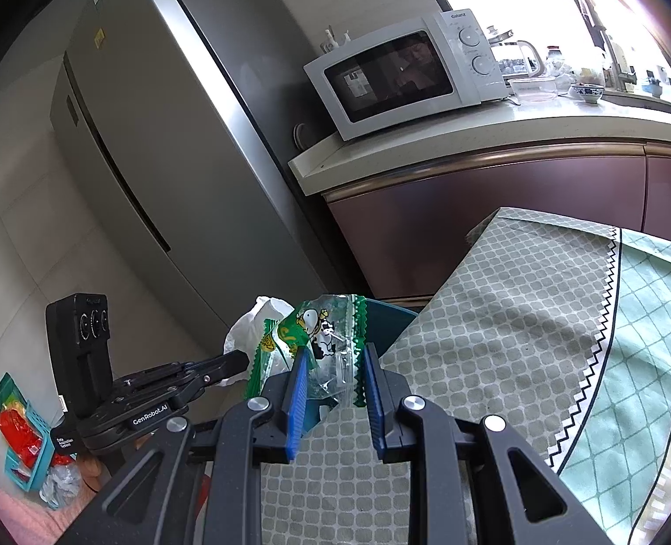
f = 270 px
Which has the larger depth value, point (345, 79) or point (520, 164)?
point (345, 79)
Check whether the distance from the camera to point (393, 319) is below 20 cm.
nope
In this picture, how far from the camera is point (301, 362) in centimeters?
10.6
How far back from the lens is point (341, 432) in centimeters?
17.4
What's the distance to point (142, 184) from the camera position in centimeters?
59.2
